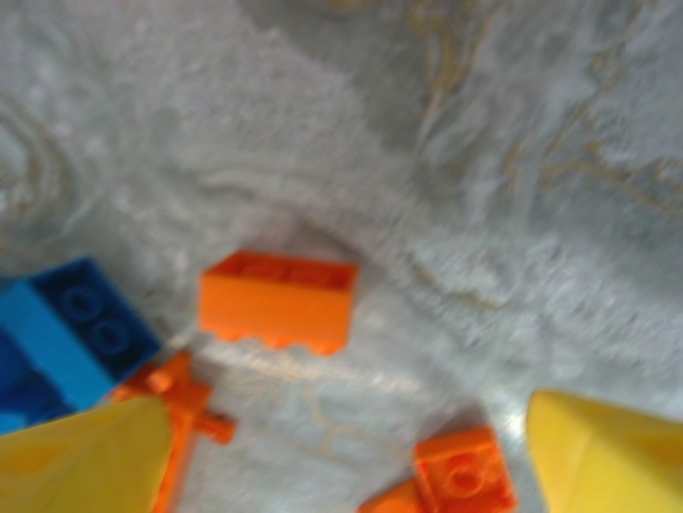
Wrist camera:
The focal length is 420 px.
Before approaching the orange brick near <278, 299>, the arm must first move 2.1 centimetres left and 0.6 centimetres up.
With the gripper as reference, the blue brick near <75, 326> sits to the left.
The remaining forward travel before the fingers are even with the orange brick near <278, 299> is 4.0 centimetres.
